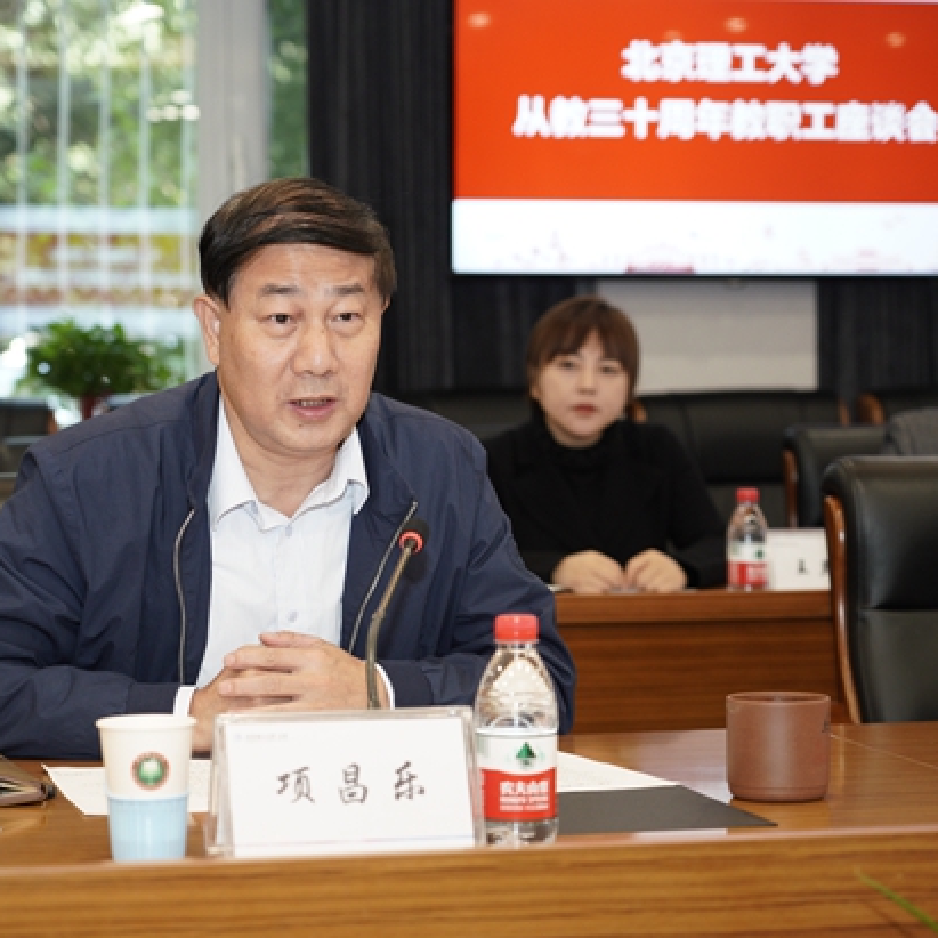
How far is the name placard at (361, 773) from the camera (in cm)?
199.5
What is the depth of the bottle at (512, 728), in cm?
200.9
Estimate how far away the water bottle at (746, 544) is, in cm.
430.7
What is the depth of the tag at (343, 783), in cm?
199.5
